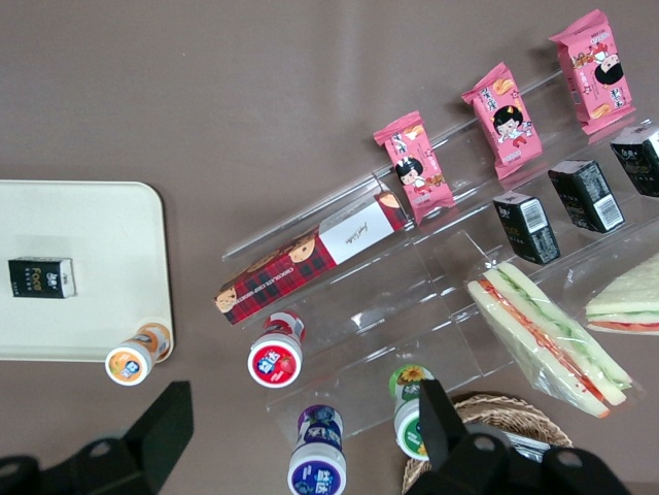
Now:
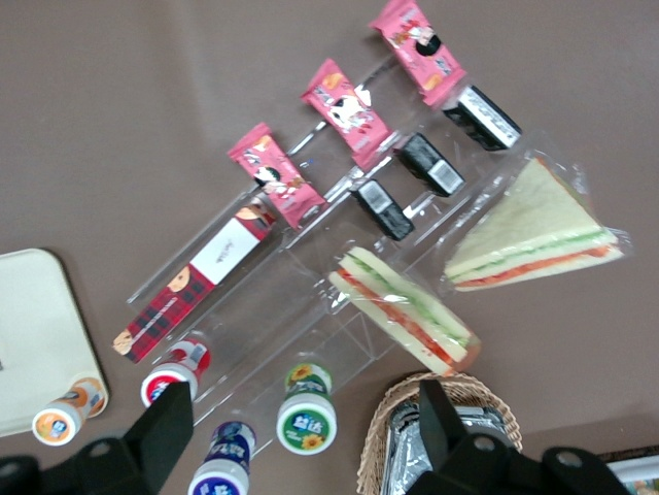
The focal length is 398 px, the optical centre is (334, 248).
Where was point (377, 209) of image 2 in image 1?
[531, 229]
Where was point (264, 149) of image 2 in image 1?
[414, 138]
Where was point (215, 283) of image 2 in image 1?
[337, 263]
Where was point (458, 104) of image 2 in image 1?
[644, 142]
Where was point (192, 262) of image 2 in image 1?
[320, 236]
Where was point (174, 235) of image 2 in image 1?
[284, 202]
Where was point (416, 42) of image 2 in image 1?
[597, 67]
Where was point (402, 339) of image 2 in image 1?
[552, 368]
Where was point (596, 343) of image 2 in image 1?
out of view
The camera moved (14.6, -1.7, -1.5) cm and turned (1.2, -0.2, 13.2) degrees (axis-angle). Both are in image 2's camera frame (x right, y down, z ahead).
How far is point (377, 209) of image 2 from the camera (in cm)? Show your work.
In image 1: (531, 229)
Lens distortion: small
Corrected for the turn = (531, 229) rotated by (-1.2, 0.2, -13.2) degrees = (524, 193)
Shift in x = 524 − 377 = 147 px
Pixels from centre = 524 − 334 = 190 px
Depth = (focal length × move right − pixels from centre × move ahead) ÷ shift = (398 × 14.6 − 190 × (-1.5)) ÷ 147 = (5810.8 − (-285)) ÷ 147 = 6095.8 ÷ 147 = 41.5 cm
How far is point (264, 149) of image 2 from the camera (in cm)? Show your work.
In image 1: (414, 138)
Lens distortion: small
Corrected for the turn = (414, 138) rotated by (-1.2, 0.2, -13.2) degrees = (389, 131)
Shift in x = 389 − 264 = 125 px
Pixels from centre = 389 − 334 = 55 px
Depth = (focal length × move right − pixels from centre × move ahead) ÷ shift = (398 × 14.6 − 55 × (-1.5)) ÷ 125 = (5810.8 − (-82.5)) ÷ 125 = 5893.3 ÷ 125 = 47.1 cm
